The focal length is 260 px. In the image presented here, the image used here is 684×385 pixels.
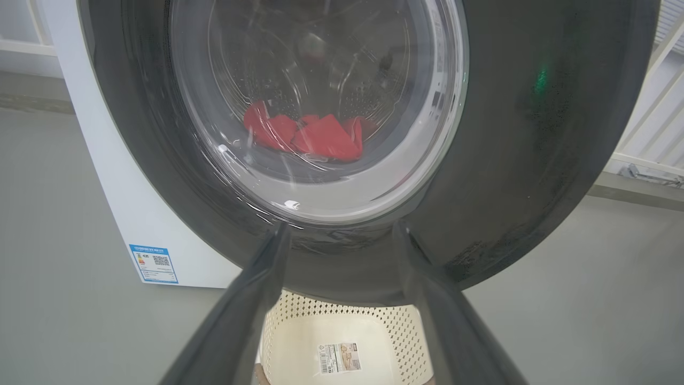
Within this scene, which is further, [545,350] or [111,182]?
[545,350]

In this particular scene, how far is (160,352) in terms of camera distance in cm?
45.6

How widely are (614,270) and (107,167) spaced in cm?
142.2

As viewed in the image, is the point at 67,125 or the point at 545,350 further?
the point at 67,125

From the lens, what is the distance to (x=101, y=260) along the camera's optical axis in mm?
579

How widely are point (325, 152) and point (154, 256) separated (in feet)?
1.30

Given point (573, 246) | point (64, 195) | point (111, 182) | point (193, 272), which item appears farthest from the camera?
point (573, 246)

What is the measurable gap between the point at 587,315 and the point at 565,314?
0.241ft

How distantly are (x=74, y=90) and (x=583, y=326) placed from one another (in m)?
1.15

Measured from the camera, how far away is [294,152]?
0.44 m

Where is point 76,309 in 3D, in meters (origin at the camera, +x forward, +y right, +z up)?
(0.484, -0.523, -0.241)

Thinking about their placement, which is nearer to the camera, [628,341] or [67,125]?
[628,341]

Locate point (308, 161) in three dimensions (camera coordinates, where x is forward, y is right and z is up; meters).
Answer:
(0.440, -0.056, 0.042)

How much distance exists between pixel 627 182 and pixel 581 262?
0.86 m

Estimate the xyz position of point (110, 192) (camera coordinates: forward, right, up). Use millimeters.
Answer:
(406, -371, -8)

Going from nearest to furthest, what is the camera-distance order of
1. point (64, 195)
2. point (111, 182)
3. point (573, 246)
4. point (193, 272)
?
1. point (111, 182)
2. point (193, 272)
3. point (64, 195)
4. point (573, 246)

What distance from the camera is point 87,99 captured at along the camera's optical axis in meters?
0.32

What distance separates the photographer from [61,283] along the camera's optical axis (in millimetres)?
519

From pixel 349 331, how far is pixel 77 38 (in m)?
0.63

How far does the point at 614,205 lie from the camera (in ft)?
4.02

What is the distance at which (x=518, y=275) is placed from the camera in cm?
77.5

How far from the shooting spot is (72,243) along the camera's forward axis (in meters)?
0.60

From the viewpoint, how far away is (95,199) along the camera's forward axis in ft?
2.36
